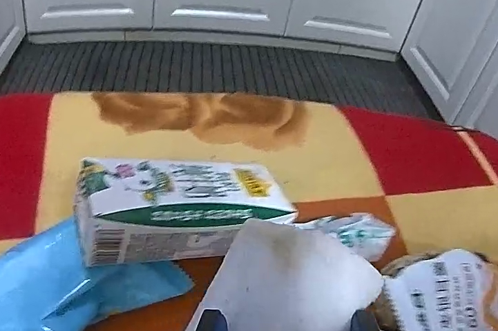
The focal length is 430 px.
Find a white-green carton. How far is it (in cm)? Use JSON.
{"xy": [167, 207], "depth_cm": 20.4}
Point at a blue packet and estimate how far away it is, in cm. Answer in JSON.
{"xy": [43, 303], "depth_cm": 18.7}
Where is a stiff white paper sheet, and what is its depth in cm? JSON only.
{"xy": [293, 296], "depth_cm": 10.9}
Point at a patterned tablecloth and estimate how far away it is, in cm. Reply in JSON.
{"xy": [431, 158], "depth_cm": 37.1}
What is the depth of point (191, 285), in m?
0.244
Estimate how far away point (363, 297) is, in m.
0.120
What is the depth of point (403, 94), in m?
1.419
